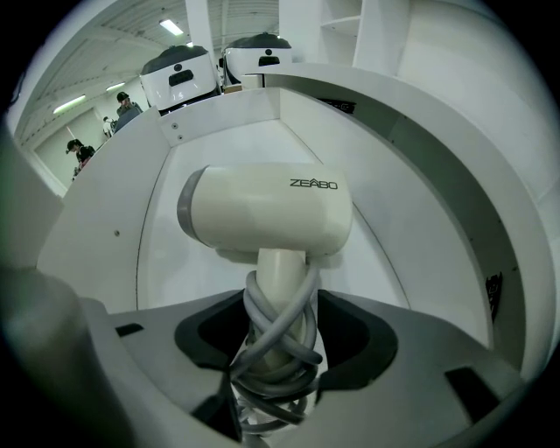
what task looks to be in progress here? gripping or placing a hair dryer
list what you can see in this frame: A hair dryer with a wrapped cord, gripper jaws, a white compartment, two white and black devices, ceiling lights and people in the background.
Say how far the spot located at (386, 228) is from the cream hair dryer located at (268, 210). 11.5 centimetres
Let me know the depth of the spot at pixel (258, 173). 8.6 centimetres
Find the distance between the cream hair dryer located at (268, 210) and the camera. 8.0 centimetres
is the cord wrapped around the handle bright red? no, the cord is grey
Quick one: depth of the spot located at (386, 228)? 10.9 centimetres
